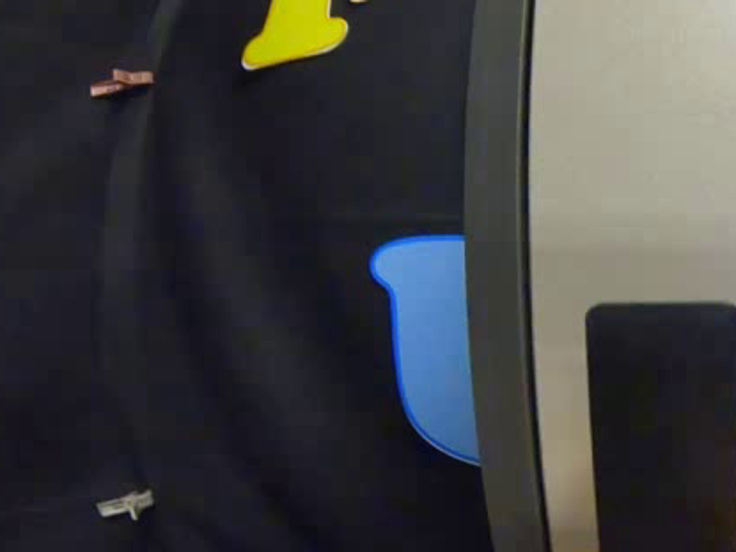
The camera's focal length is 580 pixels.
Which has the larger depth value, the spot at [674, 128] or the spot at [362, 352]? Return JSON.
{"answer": "spot at [362, 352]"}
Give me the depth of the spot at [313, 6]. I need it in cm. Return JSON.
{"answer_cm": 75.3}
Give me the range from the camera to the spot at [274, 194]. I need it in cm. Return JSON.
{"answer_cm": 78.4}
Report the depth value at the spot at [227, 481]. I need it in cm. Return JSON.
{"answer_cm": 84.3}
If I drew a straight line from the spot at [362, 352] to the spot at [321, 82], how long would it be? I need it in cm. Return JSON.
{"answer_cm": 39.6}
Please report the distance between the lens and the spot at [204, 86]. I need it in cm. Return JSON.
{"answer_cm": 84.4}
